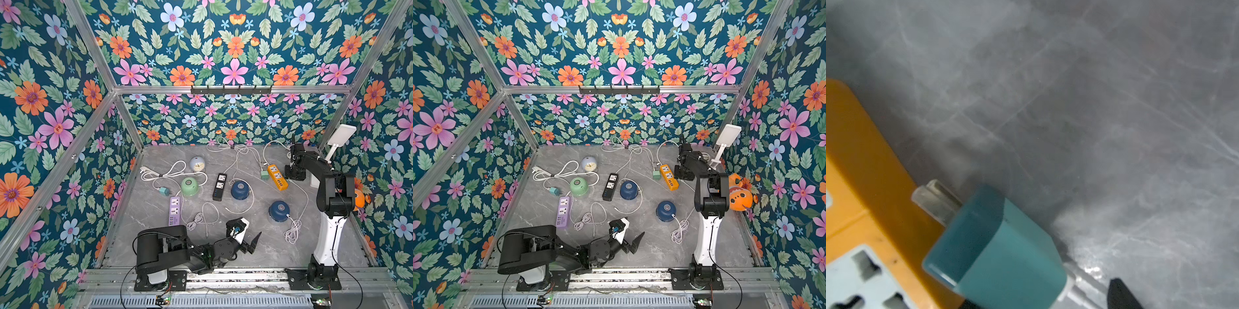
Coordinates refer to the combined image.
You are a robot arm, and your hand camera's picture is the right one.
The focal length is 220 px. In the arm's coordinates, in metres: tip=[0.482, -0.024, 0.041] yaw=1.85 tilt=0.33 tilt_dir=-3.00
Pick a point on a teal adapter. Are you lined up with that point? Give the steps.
Teal adapter: pixel (1001, 261)
Going straight down, the gripper lands at: (1042, 260)
Offset right in the image: about -0.016 m
Offset up in the image: about 0.022 m
Image right, in the arm's axes = (cos(yaw), sin(yaw)) = (cos(1.85), sin(1.85)) = (-0.276, 0.961)
Image up, in the arm's axes = (-sin(yaw), cos(yaw)) = (-0.961, -0.276)
Move = offset right * image right + offset up * image up = -0.016 * (-0.276, 0.961) + 0.022 * (-0.961, -0.276) = (-0.017, -0.021) m
Target = tip + move = (0.482, -0.024) + (-0.017, -0.021) = (0.465, -0.045) m
Distance to move = sqrt((-0.017)^2 + (-0.021)^2) = 0.027 m
Lined up (within 0.02 m)? 0.027 >= 0.02, so no
